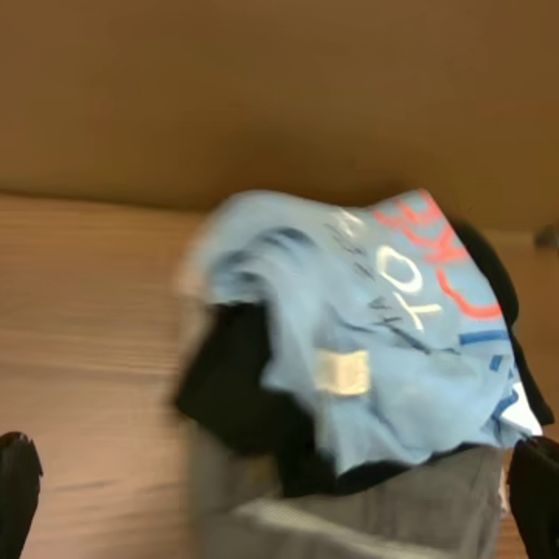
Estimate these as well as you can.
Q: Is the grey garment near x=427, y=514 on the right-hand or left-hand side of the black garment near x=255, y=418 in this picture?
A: Right.
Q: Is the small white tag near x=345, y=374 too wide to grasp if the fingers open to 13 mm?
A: Yes.
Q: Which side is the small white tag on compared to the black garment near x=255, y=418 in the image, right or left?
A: Right.
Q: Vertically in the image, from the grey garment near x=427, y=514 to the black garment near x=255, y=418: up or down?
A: Up.
